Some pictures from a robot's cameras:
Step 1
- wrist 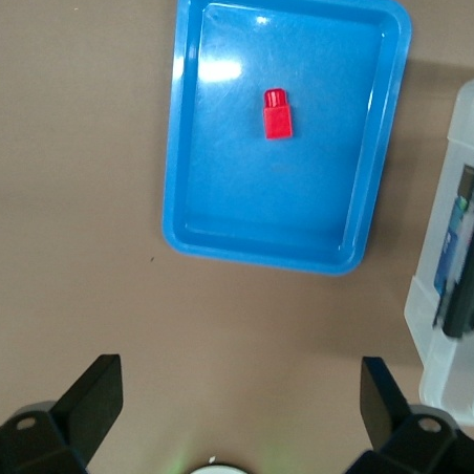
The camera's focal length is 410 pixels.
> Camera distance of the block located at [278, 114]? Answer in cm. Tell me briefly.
48.2cm from the camera.
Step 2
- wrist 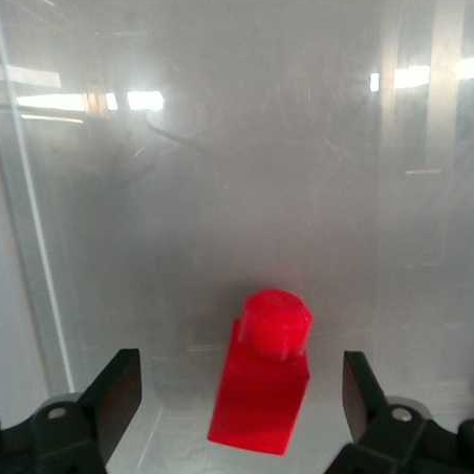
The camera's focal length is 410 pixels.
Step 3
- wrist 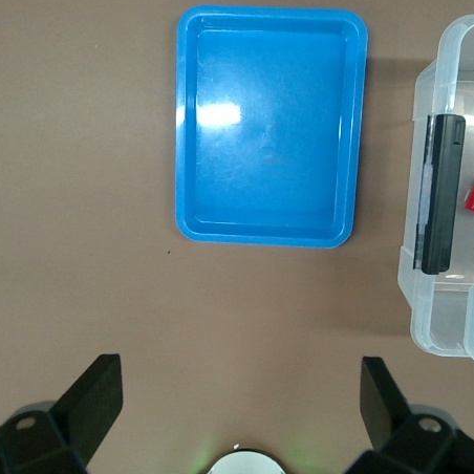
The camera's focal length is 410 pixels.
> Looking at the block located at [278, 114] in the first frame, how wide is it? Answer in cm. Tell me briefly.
Roughly 3.2cm.
